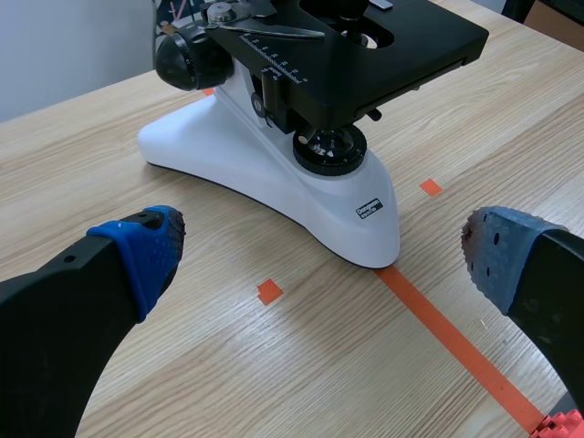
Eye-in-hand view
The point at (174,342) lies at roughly 29.6 cm from the camera.
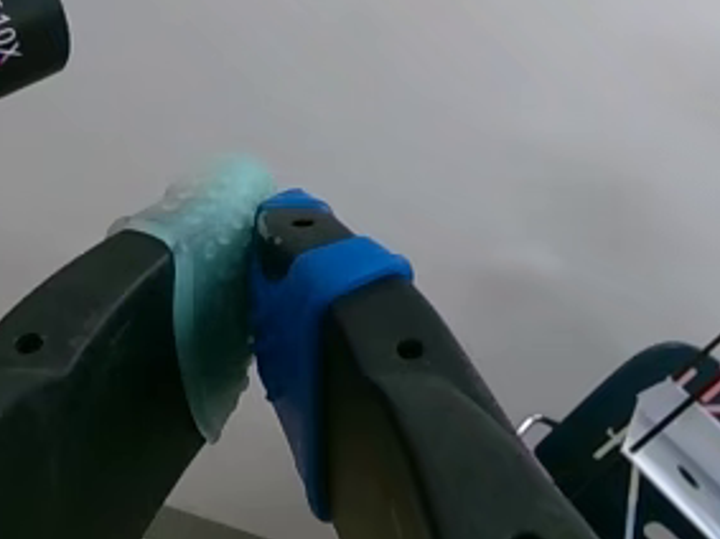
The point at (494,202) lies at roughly 130.2 cm from the camera.
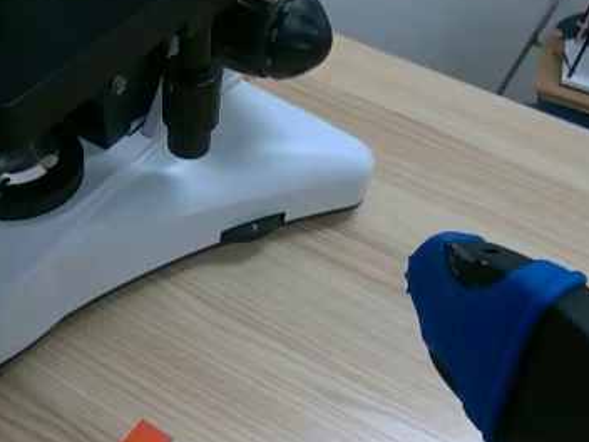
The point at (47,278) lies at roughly 30.1 cm from the camera.
